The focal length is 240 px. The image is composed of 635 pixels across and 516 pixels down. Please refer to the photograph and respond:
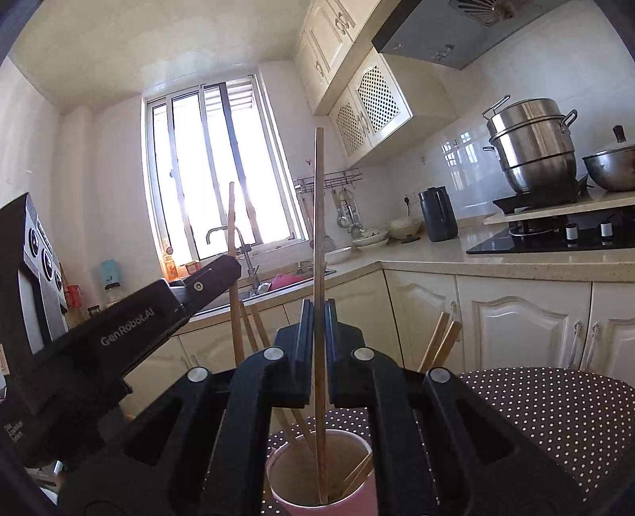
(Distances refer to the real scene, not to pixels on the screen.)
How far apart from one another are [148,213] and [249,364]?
1.55m

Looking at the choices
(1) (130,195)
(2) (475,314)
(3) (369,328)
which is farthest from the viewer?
(1) (130,195)

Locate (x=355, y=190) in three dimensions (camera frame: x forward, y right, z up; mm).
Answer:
(1581, 240, 370)

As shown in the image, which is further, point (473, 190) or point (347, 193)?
point (347, 193)

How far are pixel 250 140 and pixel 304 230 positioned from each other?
29.15 inches

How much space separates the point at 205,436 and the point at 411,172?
1561 mm

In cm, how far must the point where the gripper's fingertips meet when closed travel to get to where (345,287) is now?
83.2

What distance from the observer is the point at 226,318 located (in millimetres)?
826

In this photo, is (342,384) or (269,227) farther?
(269,227)

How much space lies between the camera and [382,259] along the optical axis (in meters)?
0.99

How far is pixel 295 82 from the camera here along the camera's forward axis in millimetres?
1543

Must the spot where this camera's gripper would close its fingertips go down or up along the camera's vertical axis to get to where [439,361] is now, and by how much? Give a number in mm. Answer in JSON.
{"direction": "down", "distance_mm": 31}

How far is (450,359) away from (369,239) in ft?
2.75

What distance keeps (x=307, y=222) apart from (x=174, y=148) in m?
1.06

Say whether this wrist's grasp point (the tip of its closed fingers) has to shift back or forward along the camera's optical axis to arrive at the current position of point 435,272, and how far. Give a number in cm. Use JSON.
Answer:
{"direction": "forward", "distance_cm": 56.1}

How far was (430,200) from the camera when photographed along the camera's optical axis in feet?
3.12

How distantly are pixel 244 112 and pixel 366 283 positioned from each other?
4.771ft

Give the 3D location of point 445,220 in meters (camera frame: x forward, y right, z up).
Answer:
(0.930, 0.529, 0.111)

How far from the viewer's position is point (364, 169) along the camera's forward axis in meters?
1.59

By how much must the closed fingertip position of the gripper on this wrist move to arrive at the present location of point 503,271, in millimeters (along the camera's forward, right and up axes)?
(314, 419, -19)

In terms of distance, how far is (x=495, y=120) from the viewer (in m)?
0.49

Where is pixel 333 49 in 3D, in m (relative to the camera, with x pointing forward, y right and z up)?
(0.999, 0.076, 1.049)

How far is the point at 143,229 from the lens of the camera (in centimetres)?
120.6

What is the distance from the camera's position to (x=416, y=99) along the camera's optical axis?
0.88 metres

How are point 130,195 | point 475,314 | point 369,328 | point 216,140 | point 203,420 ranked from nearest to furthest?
point 203,420
point 475,314
point 369,328
point 130,195
point 216,140

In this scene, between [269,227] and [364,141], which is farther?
[269,227]

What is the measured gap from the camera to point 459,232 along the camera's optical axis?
100.8 centimetres
